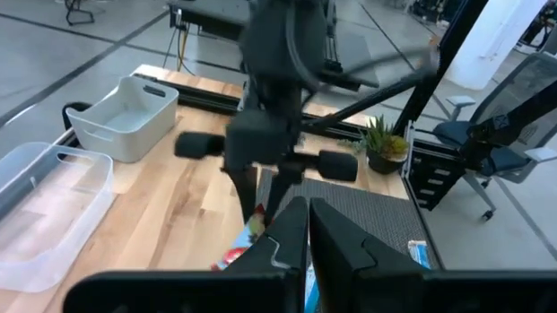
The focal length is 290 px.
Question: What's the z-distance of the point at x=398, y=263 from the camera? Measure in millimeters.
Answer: 60

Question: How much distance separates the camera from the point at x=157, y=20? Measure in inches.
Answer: 137

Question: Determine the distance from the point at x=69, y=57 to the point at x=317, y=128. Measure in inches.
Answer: 101

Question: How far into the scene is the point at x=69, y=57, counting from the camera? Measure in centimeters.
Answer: 242

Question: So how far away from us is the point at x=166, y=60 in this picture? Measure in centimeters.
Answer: 275

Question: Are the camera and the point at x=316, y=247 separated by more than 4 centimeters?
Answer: Yes

